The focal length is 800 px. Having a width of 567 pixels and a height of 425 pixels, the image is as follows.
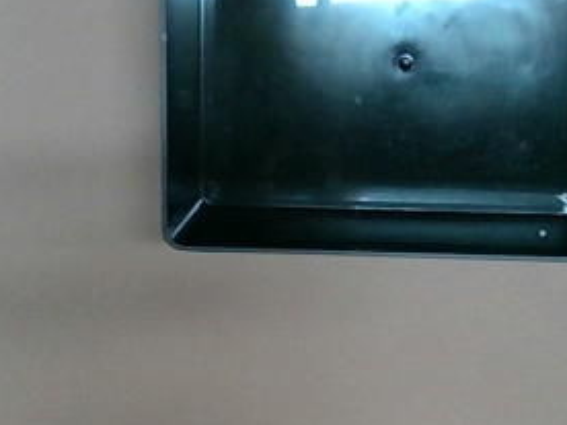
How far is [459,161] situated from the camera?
589 mm

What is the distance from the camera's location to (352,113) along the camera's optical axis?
1.920ft

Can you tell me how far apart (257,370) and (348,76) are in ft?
0.784

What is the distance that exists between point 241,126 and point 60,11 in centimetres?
15.5

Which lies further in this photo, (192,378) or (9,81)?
(192,378)

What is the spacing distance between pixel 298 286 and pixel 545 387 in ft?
0.688

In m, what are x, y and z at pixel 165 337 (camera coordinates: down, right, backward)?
(0.099, -0.093, -0.628)

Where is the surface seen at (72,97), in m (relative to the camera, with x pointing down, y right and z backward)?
(-0.085, -0.156, -0.592)

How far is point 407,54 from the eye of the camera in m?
0.574

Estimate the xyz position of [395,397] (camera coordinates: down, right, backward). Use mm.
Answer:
(146, 89, -629)

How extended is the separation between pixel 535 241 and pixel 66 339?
0.365 meters

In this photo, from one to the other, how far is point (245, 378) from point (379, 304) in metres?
0.122

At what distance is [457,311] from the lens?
0.611 meters

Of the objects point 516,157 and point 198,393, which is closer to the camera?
point 516,157

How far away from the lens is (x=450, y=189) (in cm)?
59.4

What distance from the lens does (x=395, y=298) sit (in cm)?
61.2

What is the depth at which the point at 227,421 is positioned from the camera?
641 millimetres

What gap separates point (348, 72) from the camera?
0.579 m

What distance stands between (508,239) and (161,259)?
0.259 metres

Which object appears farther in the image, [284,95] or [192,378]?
[192,378]

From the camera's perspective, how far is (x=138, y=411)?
2.109ft
